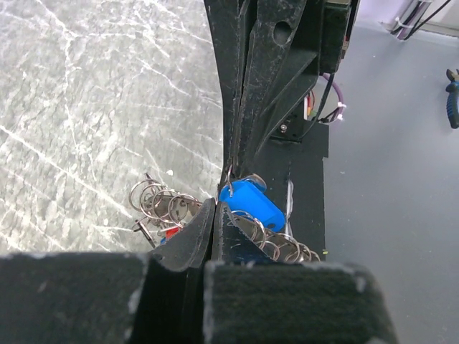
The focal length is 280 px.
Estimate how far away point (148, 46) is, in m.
0.523
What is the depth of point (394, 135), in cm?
47.5
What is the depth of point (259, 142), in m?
0.158
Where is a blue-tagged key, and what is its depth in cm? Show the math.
Location: (247, 198)
Opposite edges: (232, 188), (281, 228)
Apparent size = √((281 - 232)² + (228 - 188)²) = 63 px
True size ≈ 3.7 cm
Depth = focal length · true size / apparent size = 280 · 3.7 / 63 = 16.4 cm
